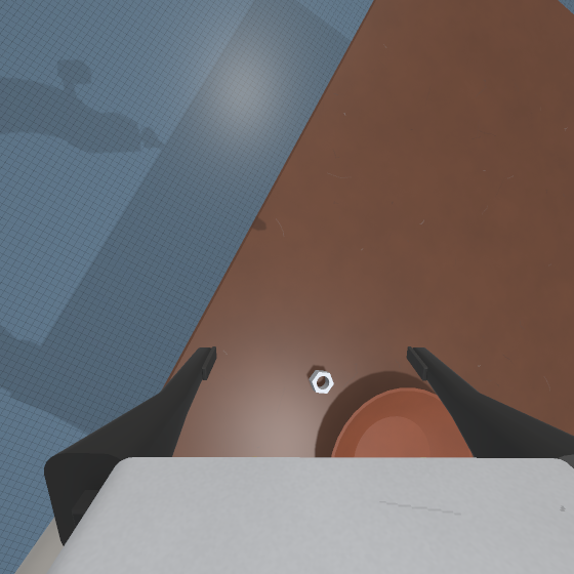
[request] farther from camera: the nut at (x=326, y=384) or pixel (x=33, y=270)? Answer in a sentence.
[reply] Looking at the nut at (x=326, y=384) and pixel (x=33, y=270), the one further back is pixel (x=33, y=270).
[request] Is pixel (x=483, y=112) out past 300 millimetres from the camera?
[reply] yes
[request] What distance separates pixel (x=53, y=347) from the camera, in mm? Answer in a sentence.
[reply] The camera sees pixel (x=53, y=347) at a depth of 836 millimetres.
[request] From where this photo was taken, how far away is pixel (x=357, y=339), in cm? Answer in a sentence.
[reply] The distance from the camera to pixel (x=357, y=339) is 33.5 centimetres.
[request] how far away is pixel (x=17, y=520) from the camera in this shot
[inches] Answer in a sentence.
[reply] From the lens, pixel (x=17, y=520) is about 31.6 inches away.
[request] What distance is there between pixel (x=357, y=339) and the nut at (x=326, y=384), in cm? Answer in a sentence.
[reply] Pixel (x=357, y=339) and the nut at (x=326, y=384) are 5.5 centimetres apart.
